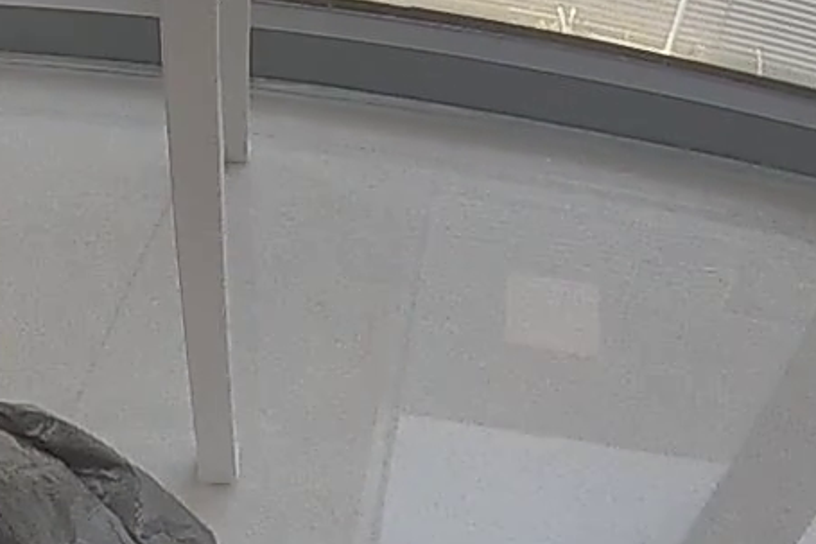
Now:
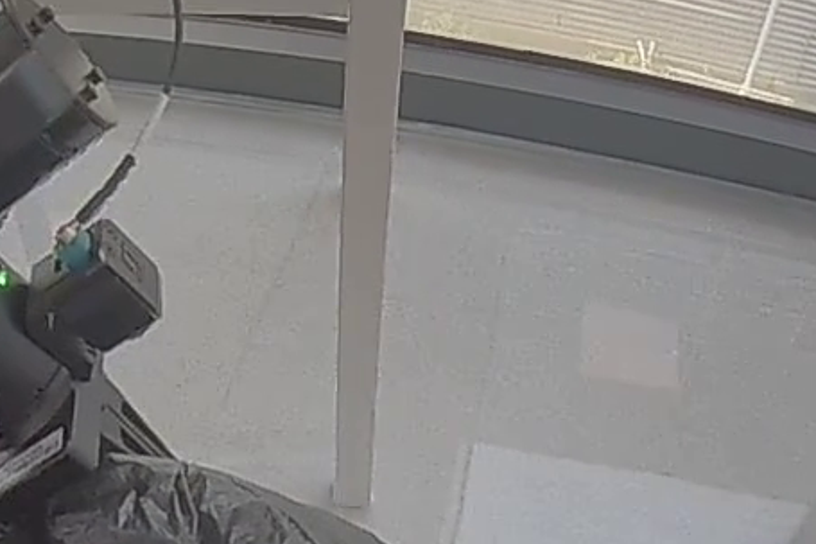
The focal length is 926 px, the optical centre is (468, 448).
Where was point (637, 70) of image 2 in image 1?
[537, 28]
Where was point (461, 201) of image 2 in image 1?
[376, 169]
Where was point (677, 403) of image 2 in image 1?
[573, 364]
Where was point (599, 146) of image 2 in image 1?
[498, 105]
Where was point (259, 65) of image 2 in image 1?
[146, 30]
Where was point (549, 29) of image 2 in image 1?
out of view
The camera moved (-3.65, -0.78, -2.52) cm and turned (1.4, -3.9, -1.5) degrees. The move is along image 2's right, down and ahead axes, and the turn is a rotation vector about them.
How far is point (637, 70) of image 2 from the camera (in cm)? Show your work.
In image 1: (537, 28)
Lens distortion: too large to triangulate
Depth ≈ 97.0 cm
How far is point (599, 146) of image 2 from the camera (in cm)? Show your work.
In image 1: (498, 105)
Lens distortion: too large to triangulate
Depth ≈ 94.9 cm
